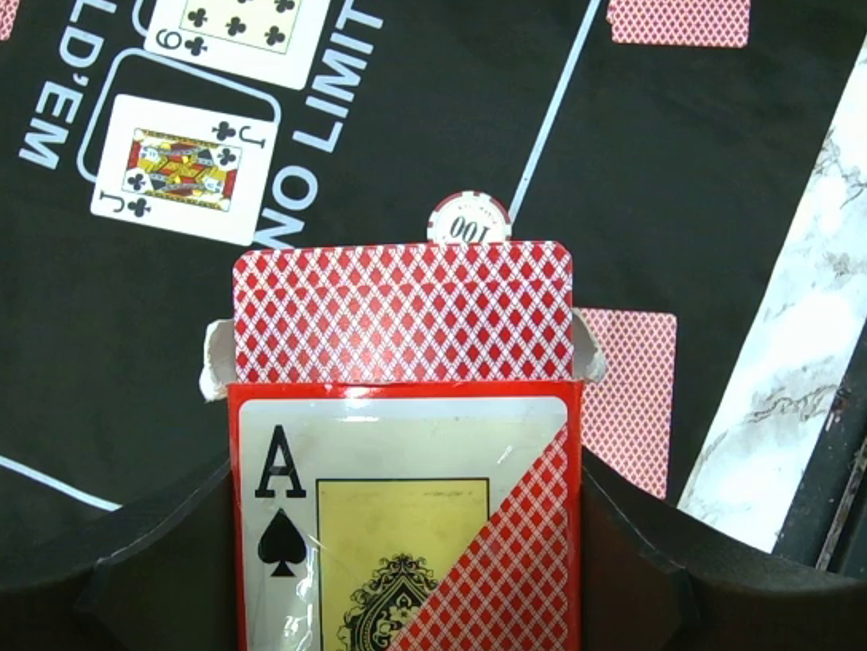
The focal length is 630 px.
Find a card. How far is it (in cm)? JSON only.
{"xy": [184, 169], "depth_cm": 31.2}
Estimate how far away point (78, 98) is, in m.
0.318
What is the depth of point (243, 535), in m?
0.115
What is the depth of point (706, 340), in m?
0.290
